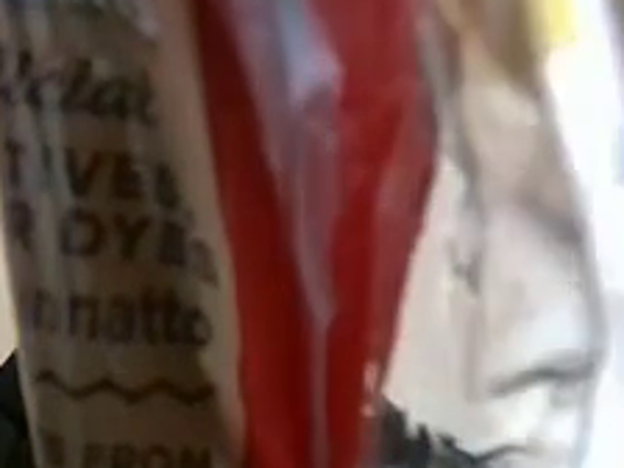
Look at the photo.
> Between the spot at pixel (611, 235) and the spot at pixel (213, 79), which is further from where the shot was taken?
the spot at pixel (611, 235)
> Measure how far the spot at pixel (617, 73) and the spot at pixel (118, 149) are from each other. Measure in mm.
504 millimeters
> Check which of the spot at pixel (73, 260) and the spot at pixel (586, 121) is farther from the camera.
the spot at pixel (586, 121)
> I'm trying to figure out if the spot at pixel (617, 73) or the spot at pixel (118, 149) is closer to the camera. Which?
the spot at pixel (118, 149)
